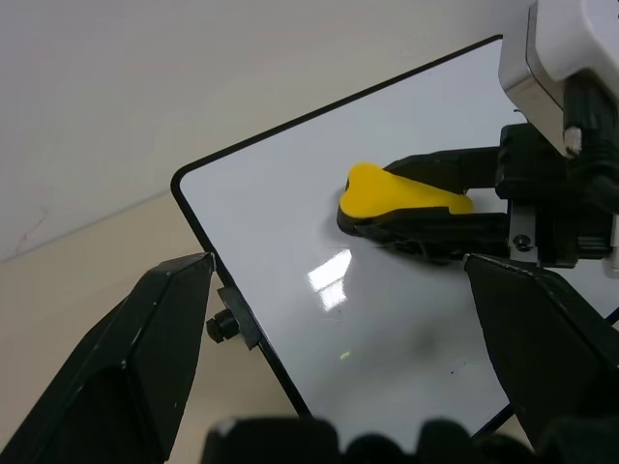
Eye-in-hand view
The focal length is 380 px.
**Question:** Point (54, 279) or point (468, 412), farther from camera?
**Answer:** point (54, 279)

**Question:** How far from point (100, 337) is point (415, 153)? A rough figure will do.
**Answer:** roughly 208 mm

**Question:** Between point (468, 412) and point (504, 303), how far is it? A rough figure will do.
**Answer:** roughly 115 mm

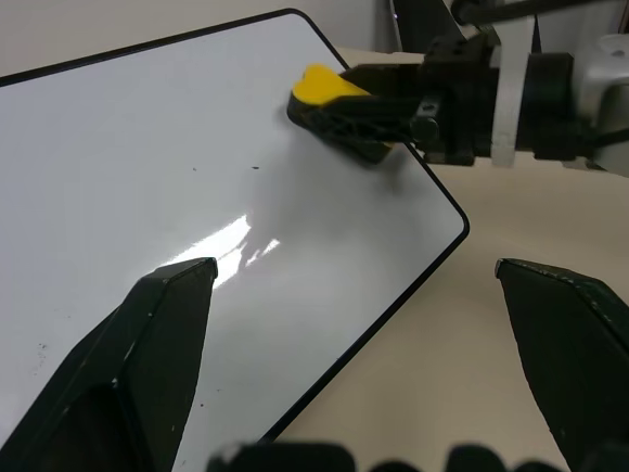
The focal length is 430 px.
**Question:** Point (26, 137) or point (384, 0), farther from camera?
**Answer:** point (384, 0)

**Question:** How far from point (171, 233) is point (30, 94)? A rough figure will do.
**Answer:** roughly 84 mm

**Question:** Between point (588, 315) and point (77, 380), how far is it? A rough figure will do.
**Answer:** roughly 79 mm

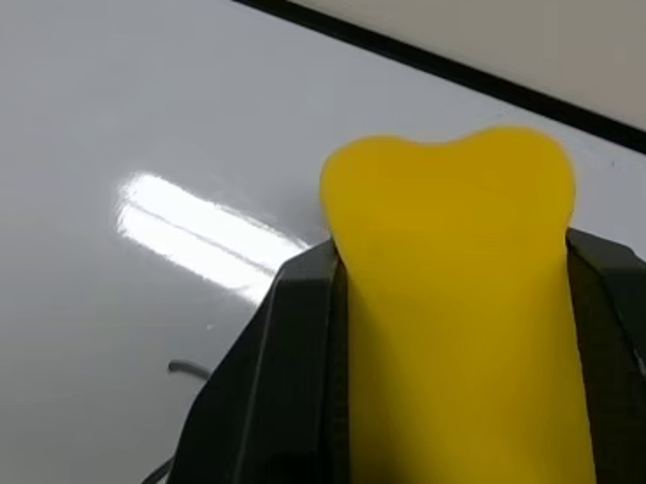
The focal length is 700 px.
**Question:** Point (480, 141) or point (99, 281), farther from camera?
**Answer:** point (99, 281)

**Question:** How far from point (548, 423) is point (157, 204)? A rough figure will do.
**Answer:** roughly 88 mm

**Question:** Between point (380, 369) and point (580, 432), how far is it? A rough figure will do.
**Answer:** roughly 25 mm

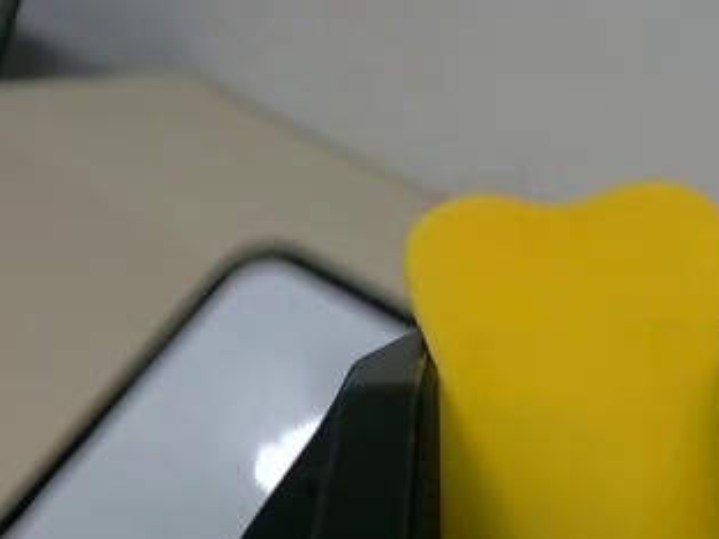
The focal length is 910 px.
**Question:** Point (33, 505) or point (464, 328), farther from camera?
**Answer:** point (33, 505)

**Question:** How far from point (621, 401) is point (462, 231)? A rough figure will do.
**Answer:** roughly 24 mm

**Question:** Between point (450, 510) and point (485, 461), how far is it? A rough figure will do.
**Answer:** roughly 6 mm

